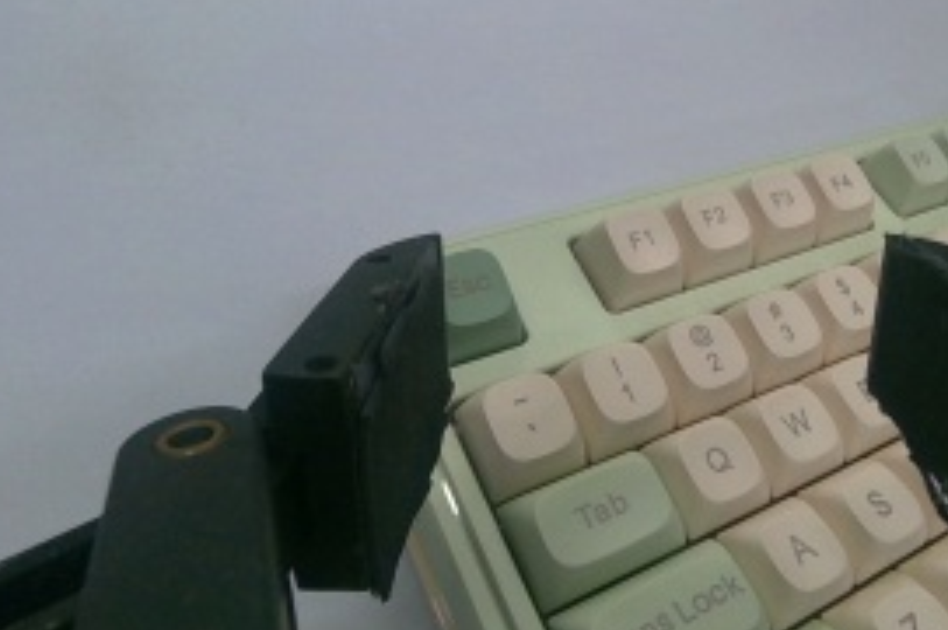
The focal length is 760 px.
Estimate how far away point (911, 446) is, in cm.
9.5
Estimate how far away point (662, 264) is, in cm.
15.0
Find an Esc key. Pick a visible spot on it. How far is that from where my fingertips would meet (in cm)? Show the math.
Where the fingertips would meet: pixel (653, 323), depth ≈ 11.2 cm
Esc key: pixel (480, 302), depth ≈ 13.4 cm
Forward = object depth - fingertip depth = 13.4 - 11.2 = 2.2 cm
Right of the fingertips ≈ -2.8 cm
Down from the fingertips ≈ -0.2 cm
Straight-line distance = sqrt(forward^2 + right^2 + down^2) = sqrt(2.2^2 + (-2.8)^2 + (-0.2)^2) = 3.6 cm
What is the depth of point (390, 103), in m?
0.22
